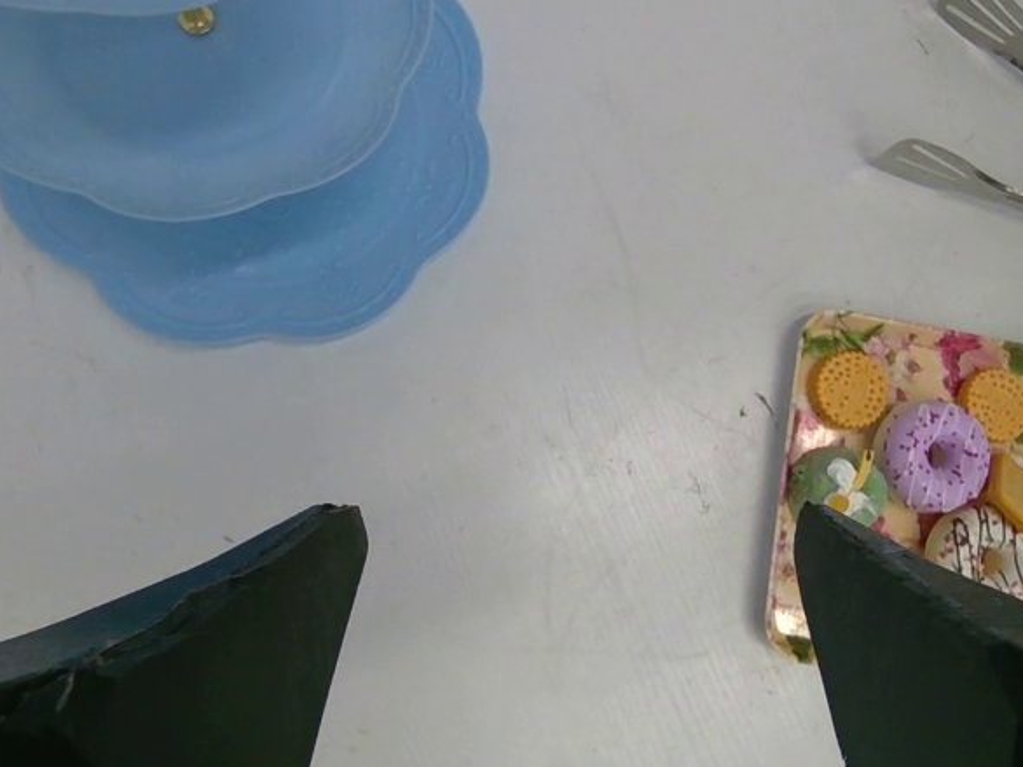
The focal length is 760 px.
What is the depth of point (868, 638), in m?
0.110
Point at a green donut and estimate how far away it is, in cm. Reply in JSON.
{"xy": [814, 476], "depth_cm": 44.2}
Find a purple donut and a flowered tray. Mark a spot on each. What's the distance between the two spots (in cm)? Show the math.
Purple donut: pixel (938, 453), depth: about 46.0 cm
Flowered tray: pixel (927, 357), depth: about 48.2 cm
Gap across the image: about 6.1 cm
Depth gap = 48.2 - 46.0 = 2.2 cm
Distance = sqrt(gap across the image^2 + depth gap^2) = sqrt(6.1^2 + 2.2^2) = 6.5 cm
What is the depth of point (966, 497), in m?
0.445
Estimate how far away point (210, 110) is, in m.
0.327
